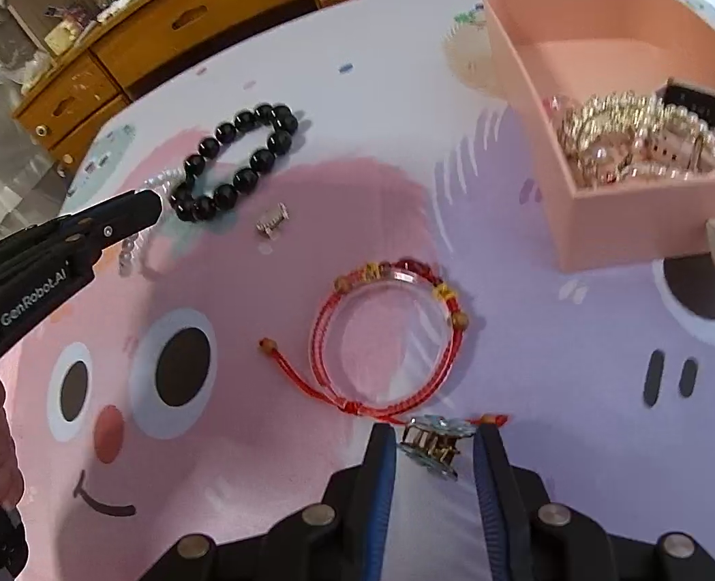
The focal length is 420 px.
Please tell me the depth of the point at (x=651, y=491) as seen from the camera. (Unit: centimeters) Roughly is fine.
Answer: About 10 centimeters.
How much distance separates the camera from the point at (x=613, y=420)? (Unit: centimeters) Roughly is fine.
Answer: Looks like 12 centimeters.
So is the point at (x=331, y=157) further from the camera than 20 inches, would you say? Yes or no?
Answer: No.
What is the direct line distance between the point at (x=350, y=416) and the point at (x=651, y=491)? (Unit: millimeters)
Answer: About 115 millimeters.
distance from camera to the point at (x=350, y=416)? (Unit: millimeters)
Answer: The point at (x=350, y=416) sits about 156 millimeters away.
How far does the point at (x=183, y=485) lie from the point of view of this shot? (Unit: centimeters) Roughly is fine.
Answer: 17 centimeters or so.
